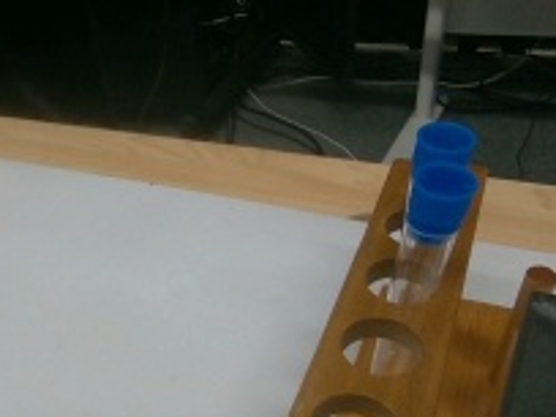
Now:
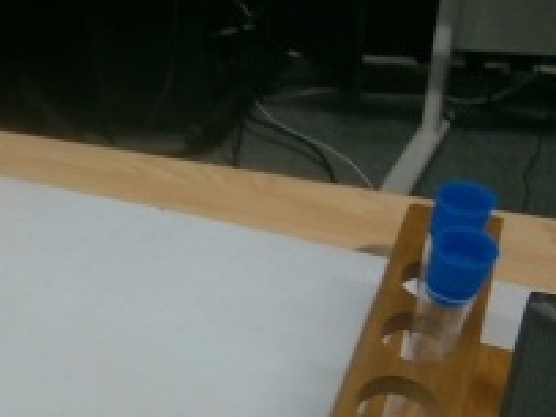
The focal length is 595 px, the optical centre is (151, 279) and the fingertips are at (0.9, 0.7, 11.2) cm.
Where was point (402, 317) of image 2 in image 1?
[385, 263]
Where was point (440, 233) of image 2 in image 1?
[420, 169]
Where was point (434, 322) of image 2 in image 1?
[417, 267]
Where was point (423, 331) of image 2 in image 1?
[406, 276]
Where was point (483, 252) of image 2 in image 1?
[464, 185]
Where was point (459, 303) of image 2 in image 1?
[440, 240]
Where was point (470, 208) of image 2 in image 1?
[451, 146]
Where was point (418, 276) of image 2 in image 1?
[401, 223]
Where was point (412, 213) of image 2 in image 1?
[395, 168]
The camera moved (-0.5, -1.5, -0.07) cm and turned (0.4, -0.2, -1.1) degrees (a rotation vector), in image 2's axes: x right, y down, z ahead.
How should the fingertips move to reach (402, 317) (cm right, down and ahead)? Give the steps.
In image 1: (385, 263)
Lens distortion: small
Without the rotation = (385, 263) rotated by (-0.4, 0.2, 1.1) degrees = (388, 272)
Parallax in y = 272 − 317 = -45 px
Pixels from centre = 272 − 279 = -7 px
Depth = (focal length × move down − pixels from centre × move ahead) ÷ parallax = (595 × (-1.5) − (-7) × (-0.07)) ÷ (-45) = (-892.5 − 0.49) ÷ (-45) = -892.99 ÷ (-45) = 19.8 cm
Right of the camera = (x − centre x) × depth ÷ focal length = (402 − 151) × 19.8 ÷ 595 = 8.4 cm
Down from the camera = (y − centre y) × depth ÷ focal length = (317 − 279) × 19.8 ÷ 595 = 1.3 cm
Offset = (right, down, depth) − fingertips = (8.4, 1.3, 19.8) − (0.9, 0.7, 11.2) = (7.5, 0.6, 8.6) cm
Between the fingers? no
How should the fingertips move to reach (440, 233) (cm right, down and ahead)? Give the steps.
In image 1: (420, 169)
Lens distortion: small
Without the rotation = (420, 169) rotated by (-0.4, 0.2, 1.1) degrees = (424, 178)
Parallax in y = 178 − 233 = -55 px
Pixels from centre = 178 − 279 = -101 px
Depth = (focal length × move down − pixels from centre × move ahead) ÷ parallax = (595 × (-1.5) − (-101) × (-0.07)) ÷ (-55) = (-892.5 − 7.07) ÷ (-55) = -899.57 ÷ (-55) = 16.4 cm
Right of the camera = (x − centre x) × depth ÷ focal length = (440 − 151) × 16.4 ÷ 595 = 8.0 cm
Down from the camera = (y − centre y) × depth ÷ focal length = (233 − 279) × 16.4 ÷ 595 = -1.3 cm
Offset = (right, down, depth) − fingertips = (8.0, -1.3, 16.4) − (0.9, 0.7, 11.2) = (7.1, -2.0, 5.2) cm
Between the fingers? no
